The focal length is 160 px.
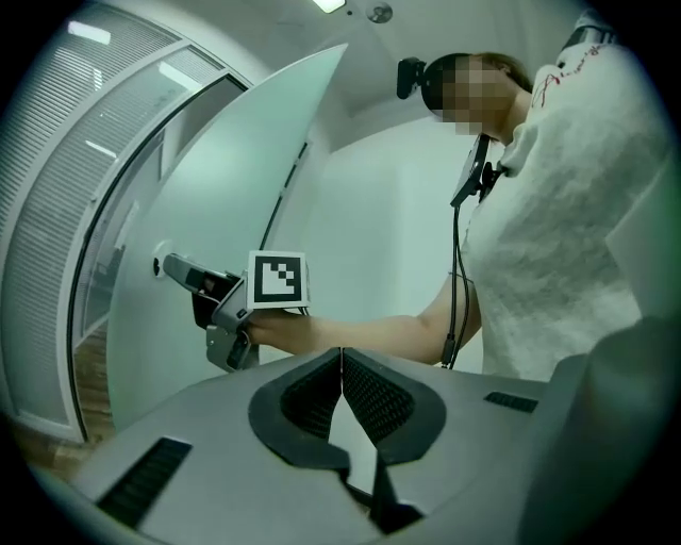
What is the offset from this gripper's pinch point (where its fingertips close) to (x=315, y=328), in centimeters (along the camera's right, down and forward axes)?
(-4.2, 2.4, 9.8)

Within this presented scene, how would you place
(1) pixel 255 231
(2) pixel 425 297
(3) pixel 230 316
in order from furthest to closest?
1. (1) pixel 255 231
2. (2) pixel 425 297
3. (3) pixel 230 316

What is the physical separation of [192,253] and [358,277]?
802 mm

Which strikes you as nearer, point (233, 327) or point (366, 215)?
point (233, 327)

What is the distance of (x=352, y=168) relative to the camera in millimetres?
1079

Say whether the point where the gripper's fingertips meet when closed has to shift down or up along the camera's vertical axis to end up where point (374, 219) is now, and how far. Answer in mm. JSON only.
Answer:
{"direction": "up", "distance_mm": 331}

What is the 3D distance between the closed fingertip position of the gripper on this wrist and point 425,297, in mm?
602

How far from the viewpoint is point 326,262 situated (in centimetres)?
91.8

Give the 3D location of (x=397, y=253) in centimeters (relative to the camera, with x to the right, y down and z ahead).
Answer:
(25.8, -8.1, 71.1)

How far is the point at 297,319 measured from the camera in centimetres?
20.6

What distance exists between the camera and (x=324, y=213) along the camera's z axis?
1070mm

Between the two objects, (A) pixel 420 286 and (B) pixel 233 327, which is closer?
(B) pixel 233 327

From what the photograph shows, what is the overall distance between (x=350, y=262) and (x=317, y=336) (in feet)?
2.102

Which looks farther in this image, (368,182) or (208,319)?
(368,182)

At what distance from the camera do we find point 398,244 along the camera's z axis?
720 mm

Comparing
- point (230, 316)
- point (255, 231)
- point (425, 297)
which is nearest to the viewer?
point (230, 316)

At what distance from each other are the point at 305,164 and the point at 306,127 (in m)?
0.406

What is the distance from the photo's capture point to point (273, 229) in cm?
92.4

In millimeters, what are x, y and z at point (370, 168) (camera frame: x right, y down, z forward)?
(202, -700, 974)

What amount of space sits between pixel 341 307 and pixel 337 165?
3.744ft

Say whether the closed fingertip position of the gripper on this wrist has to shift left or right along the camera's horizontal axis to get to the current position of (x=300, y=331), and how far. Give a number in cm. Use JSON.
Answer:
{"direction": "left", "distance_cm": 6.1}

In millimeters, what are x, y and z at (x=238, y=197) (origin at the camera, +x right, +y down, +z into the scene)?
(-563, -409, 753)

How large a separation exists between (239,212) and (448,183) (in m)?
1.097

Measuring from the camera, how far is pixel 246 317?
0.148 meters

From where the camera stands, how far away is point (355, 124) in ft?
5.718

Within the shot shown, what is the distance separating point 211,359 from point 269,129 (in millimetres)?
1329

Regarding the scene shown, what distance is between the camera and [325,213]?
106.6cm
